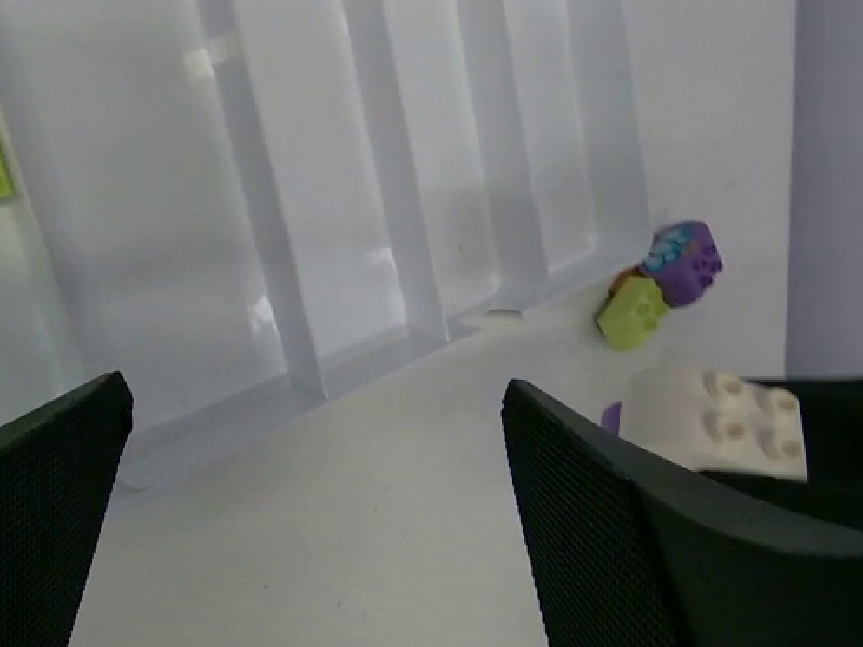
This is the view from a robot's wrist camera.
Query: width of the purple lego located at (x=683, y=264)? I need it in centimetres. Format: JSON
Result: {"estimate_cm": 5.0}
